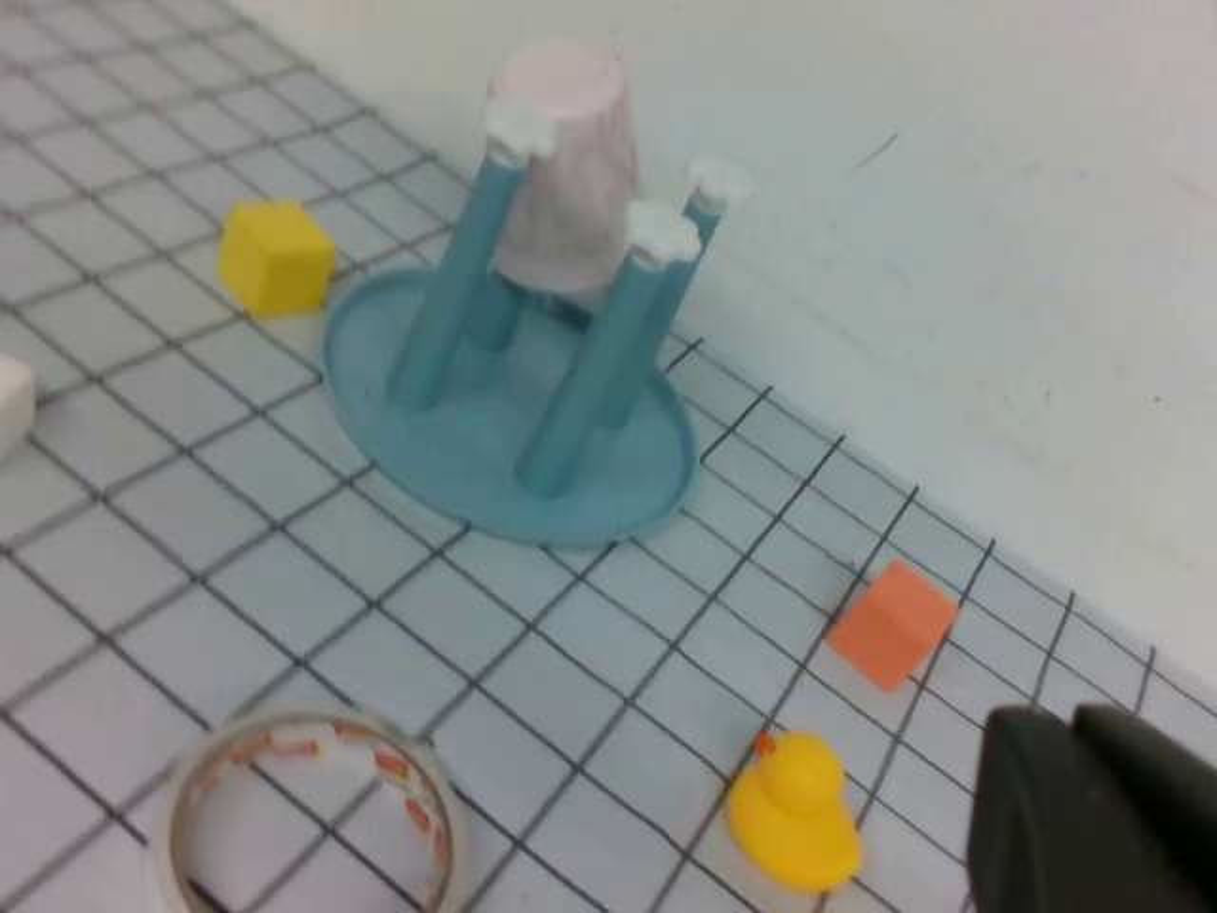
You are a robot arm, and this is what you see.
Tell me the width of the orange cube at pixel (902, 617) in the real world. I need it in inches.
Approximately 1.9 inches
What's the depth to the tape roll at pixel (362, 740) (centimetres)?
Approximately 36.8 centimetres
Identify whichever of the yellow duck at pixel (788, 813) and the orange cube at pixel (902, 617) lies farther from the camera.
The orange cube
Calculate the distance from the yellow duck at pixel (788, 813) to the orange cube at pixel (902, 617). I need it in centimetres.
Approximately 11.8 centimetres
